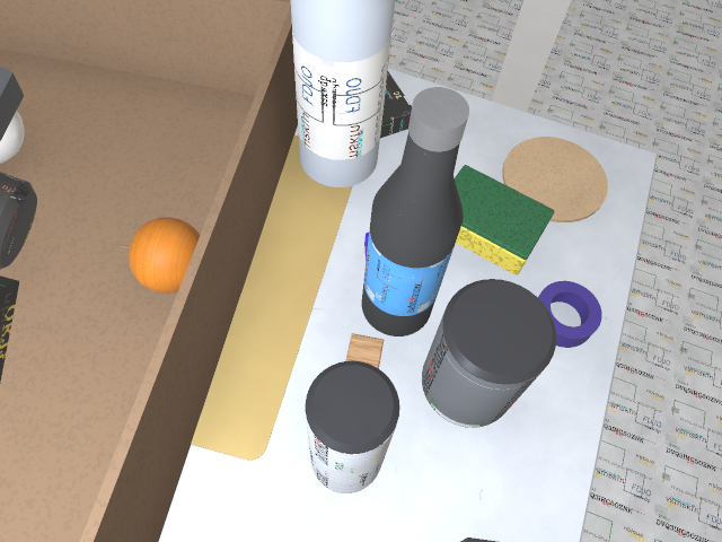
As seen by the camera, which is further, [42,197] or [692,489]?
[692,489]

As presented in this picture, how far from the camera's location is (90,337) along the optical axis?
48.5cm

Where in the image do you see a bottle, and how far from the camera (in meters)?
[415,218], 0.366 meters

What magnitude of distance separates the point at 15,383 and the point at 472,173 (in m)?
0.41

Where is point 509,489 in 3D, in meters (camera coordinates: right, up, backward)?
(0.109, -0.161, -0.446)

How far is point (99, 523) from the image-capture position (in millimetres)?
312

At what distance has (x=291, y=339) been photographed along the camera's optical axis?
49.5cm

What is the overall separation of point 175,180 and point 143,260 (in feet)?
0.42

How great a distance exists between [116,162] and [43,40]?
0.541ft

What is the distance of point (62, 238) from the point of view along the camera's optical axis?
1.734 ft

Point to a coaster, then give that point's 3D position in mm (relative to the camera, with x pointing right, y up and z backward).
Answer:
(557, 176), at (191, 91, -588)

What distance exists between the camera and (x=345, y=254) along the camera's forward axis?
0.54 metres

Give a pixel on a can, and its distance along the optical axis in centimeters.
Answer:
[350,425], 32.9 centimeters

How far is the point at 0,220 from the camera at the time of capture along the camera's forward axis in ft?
1.40

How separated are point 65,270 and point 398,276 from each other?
293 mm

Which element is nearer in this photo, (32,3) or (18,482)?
(18,482)

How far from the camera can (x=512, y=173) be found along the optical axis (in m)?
0.59

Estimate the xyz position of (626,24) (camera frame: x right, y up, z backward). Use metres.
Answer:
(0.910, 0.844, -2.074)

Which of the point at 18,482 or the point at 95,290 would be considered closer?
the point at 18,482

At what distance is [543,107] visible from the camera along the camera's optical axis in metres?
1.86
